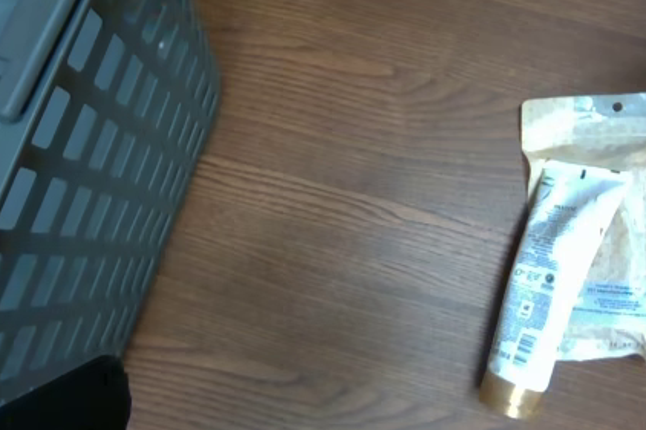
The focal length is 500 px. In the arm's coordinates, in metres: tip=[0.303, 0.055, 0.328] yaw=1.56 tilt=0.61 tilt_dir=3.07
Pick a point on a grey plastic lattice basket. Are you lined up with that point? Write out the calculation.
Grey plastic lattice basket: pixel (55, 68)
Spot straight below the gripper: (363, 309)
Error right in the picture ~ -0.122 m
Error up in the picture ~ 0.100 m
Picture right, in the arm's axes = (cos(yaw), sin(yaw)) = (cos(1.56), sin(1.56)) = (0.011, 1.000)
Picture up, in the arm's axes = (-sin(yaw), cos(yaw)) = (-1.000, 0.011)
Move = error right * picture right + error up * picture up = -0.122 * (0.011, 1.000) + 0.100 * (-1.000, 0.011) = (-0.101, -0.121) m
Goal = tip + move = (0.303, 0.055) + (-0.101, -0.121) = (0.202, -0.066) m
Distance to move = sqrt((-0.101)**2 + (-0.121)**2) = 0.158 m
Lined up (within 0.02 m)? 0.158 >= 0.02, so no
